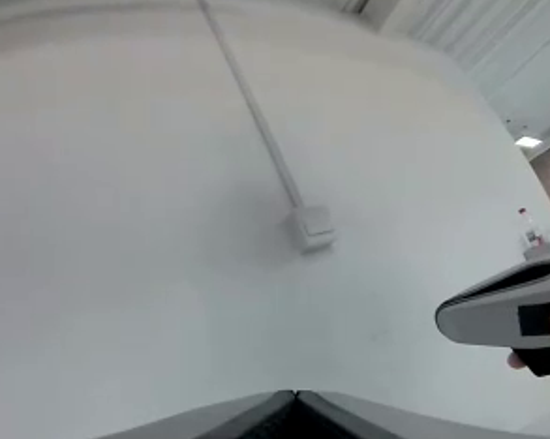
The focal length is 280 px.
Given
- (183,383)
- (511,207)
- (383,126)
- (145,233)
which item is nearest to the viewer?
(183,383)

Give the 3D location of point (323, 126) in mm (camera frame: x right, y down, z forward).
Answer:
(136, -267, 792)

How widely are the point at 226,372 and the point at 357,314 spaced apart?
28.7 cm

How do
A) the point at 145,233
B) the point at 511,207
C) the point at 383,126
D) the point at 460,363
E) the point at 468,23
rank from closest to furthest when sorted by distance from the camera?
the point at 145,233 → the point at 460,363 → the point at 383,126 → the point at 511,207 → the point at 468,23

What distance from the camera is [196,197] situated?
1.809 feet

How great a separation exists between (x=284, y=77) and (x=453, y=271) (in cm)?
76.8

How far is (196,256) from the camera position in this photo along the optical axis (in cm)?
49.6

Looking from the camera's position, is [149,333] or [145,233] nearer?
[149,333]

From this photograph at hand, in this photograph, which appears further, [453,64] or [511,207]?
[453,64]

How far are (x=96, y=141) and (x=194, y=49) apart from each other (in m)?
0.433

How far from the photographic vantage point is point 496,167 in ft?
3.925

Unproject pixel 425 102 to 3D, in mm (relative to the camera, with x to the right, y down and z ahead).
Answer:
(677, -555, 1175)

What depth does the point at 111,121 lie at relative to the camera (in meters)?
0.573

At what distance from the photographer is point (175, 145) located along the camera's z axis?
595mm

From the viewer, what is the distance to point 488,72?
87.21 inches

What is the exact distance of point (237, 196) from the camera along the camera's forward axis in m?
0.584

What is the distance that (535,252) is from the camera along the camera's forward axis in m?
0.900

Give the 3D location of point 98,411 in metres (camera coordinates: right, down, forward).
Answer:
(-0.268, 0.275, 0.328)

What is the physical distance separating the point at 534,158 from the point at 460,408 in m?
5.779

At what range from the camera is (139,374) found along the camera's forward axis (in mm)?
375

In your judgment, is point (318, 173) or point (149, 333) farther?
point (318, 173)

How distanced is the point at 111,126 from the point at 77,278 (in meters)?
0.334

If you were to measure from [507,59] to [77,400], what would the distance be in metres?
3.562
